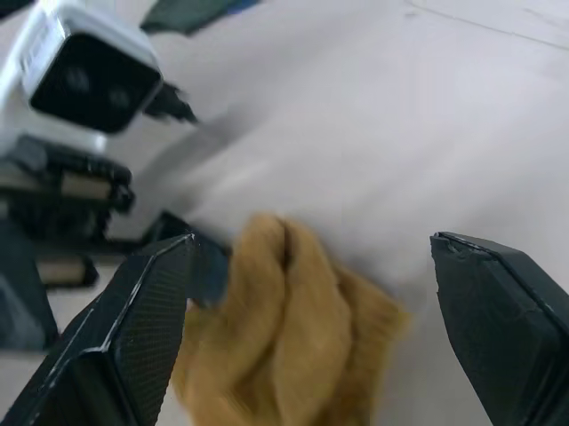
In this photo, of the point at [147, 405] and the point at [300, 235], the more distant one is the point at [300, 235].
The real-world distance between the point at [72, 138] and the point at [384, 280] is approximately 15.3 cm.
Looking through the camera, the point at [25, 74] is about 13.1 cm away.
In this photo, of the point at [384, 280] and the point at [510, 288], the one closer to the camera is the point at [510, 288].
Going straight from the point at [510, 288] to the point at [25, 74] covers 17.0 cm.
